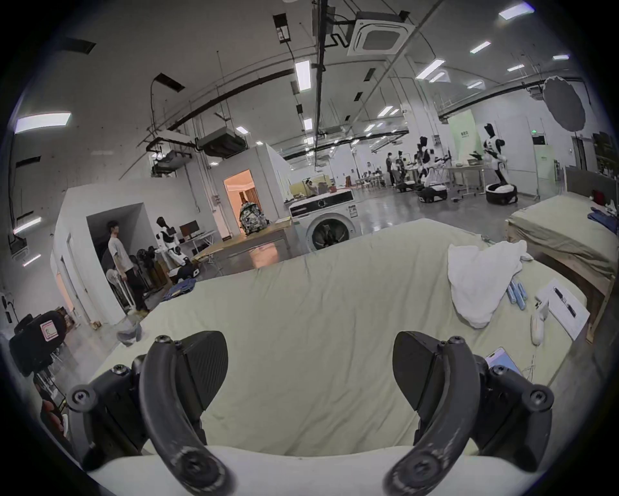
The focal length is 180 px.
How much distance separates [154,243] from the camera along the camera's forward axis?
12.780ft

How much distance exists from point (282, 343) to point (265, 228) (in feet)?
4.132

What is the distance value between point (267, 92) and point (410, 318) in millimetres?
8003

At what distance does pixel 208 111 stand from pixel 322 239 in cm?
704.6

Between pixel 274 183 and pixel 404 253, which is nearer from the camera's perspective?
pixel 404 253

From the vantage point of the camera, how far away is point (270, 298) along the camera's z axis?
75.5 cm

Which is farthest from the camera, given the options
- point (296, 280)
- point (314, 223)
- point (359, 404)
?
point (314, 223)

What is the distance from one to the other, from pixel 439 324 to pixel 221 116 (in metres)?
8.572

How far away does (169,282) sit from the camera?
3806 mm

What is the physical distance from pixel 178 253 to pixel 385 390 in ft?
14.179

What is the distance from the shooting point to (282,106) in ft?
20.686

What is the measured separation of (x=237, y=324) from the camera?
628mm

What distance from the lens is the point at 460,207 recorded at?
8.801ft

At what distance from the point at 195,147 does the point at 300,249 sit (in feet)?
18.965

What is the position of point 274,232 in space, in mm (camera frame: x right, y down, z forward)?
(-283, -132, 1471)

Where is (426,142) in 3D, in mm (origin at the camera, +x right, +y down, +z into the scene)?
(2673, -2408, 3172)

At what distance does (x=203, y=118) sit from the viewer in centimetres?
505.2

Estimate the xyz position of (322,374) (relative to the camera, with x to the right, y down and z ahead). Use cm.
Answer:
(3.1, 29.0, 35.7)

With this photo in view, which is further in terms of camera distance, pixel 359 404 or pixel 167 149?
pixel 167 149

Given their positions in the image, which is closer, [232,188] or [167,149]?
[167,149]

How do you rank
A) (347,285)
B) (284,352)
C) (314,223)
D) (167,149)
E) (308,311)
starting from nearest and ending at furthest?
(284,352)
(308,311)
(347,285)
(314,223)
(167,149)

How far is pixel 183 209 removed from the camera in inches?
203.73

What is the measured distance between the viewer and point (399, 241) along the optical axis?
88.3cm
